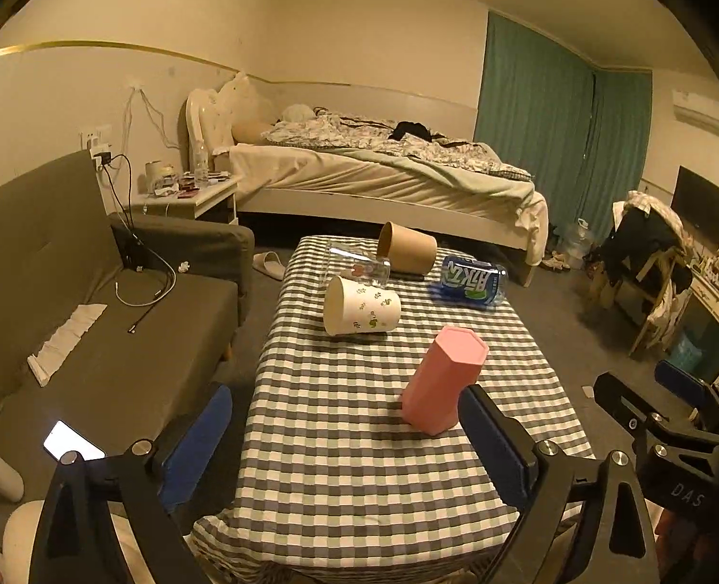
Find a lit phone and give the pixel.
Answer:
(71,444)

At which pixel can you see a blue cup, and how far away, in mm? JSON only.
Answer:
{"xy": [472, 281], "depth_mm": 446}

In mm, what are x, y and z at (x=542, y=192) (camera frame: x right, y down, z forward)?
(2154, -1181, 2827)

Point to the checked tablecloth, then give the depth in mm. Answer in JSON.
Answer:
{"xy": [355, 456], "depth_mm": 231}

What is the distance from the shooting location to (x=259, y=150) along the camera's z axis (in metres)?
1.372

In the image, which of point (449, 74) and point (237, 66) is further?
point (449, 74)

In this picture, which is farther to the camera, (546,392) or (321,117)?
(321,117)

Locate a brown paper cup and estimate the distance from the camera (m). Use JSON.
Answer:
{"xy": [405, 247], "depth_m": 0.477}

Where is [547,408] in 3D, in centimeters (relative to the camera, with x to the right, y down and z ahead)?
(24.0, 14.2, 29.5)

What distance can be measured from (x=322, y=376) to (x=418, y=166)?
1.363m

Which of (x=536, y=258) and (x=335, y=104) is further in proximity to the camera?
(x=335, y=104)

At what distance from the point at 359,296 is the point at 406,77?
287.5 centimetres

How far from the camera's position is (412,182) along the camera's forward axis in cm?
142.3

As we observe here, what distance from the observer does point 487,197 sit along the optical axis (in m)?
1.436

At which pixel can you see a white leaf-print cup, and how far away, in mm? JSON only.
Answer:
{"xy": [360, 306], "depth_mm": 332}

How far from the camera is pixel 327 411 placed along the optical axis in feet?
0.884

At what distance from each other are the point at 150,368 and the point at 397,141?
1691 millimetres

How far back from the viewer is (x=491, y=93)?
91.15 inches

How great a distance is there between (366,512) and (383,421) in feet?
0.318

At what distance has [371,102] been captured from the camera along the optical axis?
241.0 centimetres

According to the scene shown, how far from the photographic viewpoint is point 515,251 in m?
1.817

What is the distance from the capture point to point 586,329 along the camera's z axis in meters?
1.426

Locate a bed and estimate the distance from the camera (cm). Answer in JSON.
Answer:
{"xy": [379, 169], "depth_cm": 139.8}
